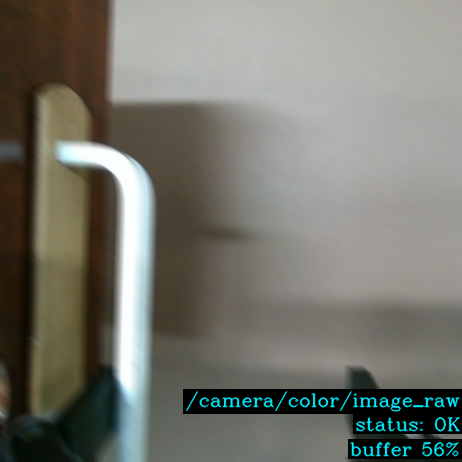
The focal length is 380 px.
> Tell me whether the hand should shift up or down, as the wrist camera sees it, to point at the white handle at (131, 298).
up
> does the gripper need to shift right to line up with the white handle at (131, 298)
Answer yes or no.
no
